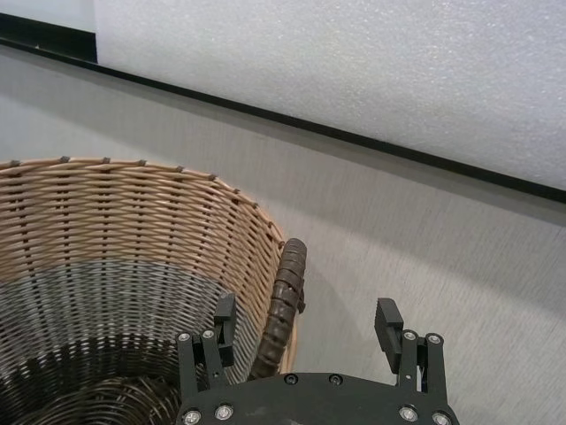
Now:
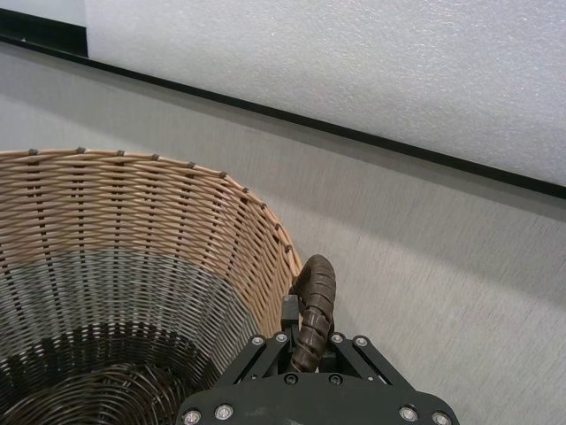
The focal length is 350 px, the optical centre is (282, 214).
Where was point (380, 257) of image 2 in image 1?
[391, 268]
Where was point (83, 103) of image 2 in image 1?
[93, 108]
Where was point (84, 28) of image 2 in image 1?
[93, 34]
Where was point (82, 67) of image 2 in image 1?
[92, 73]
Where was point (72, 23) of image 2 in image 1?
[83, 29]
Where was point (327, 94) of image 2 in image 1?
[335, 99]
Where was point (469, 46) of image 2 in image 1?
[485, 47]
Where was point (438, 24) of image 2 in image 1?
[452, 24]
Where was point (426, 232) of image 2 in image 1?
[439, 243]
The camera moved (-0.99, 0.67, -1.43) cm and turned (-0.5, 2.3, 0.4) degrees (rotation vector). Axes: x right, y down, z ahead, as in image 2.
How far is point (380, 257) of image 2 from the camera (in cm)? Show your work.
Match in image 1: (391, 268)
Lens distortion: small
Without the rotation = (391, 268) rotated by (0.5, -2.3, -0.4) degrees = (376, 264)
Disparity in y = 264 - 257 = 7 px, too small to triangulate
Estimated depth ~ 46.4 cm
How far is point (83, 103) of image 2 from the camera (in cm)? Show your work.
Match in image 1: (93, 108)
Lens distortion: small
Without the rotation = (93, 108) rotated by (0.5, -2.3, -0.4) degrees = (73, 104)
Disparity in x = 73 - 83 = -10 px
Pixels from centre = 73 - 282 = -209 px
Depth = (focal length * move right - pixels from centre * move ahead) / disparity = (350 * (-0.99) - (-209) * (-1.43)) / (-10) = (-346.5 - 298.87) / (-10) = -645.37 / (-10) = 64.5 cm
